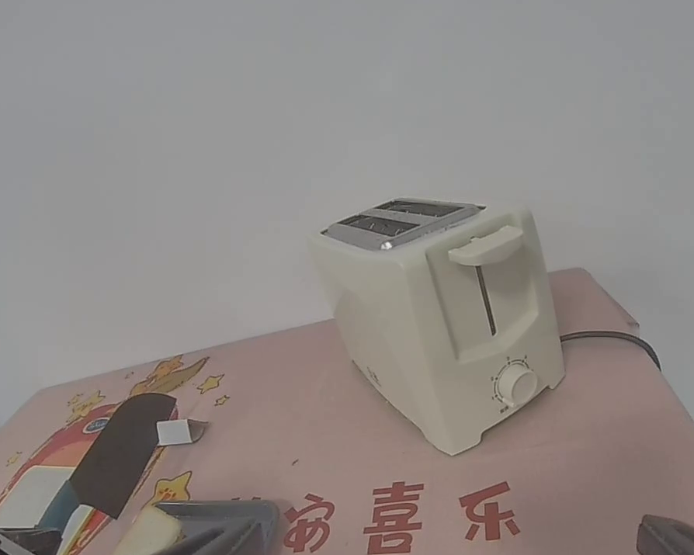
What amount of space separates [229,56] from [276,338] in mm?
397

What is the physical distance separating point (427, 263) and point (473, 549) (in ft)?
0.603

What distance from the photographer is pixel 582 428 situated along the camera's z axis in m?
0.257

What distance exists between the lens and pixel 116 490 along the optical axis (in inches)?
14.80

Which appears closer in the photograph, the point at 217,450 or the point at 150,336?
the point at 217,450

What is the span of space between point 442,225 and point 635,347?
22.1cm

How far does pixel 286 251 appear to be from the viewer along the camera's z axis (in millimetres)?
587

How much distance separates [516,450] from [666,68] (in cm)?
46.8

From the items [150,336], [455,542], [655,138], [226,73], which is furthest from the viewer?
[150,336]

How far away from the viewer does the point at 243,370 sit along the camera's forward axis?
0.567 metres

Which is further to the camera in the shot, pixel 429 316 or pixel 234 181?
pixel 234 181

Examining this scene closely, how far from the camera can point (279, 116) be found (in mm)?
516

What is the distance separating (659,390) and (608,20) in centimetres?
41.5

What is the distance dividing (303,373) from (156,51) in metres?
0.480

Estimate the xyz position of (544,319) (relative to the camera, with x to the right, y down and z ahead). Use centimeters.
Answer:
(15.1, 3.1, 28.6)

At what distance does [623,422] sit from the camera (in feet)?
0.800

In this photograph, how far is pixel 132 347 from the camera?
0.742 meters

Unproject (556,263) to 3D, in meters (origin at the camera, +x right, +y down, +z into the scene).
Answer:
(0.271, -0.023, 0.481)

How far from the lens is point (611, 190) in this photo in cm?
43.0

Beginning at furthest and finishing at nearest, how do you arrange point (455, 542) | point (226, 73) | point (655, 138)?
point (226, 73) > point (655, 138) > point (455, 542)

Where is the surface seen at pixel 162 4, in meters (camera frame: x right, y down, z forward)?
(-0.266, -0.367, 0.495)

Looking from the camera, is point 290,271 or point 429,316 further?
point 290,271

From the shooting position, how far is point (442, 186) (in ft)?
1.622
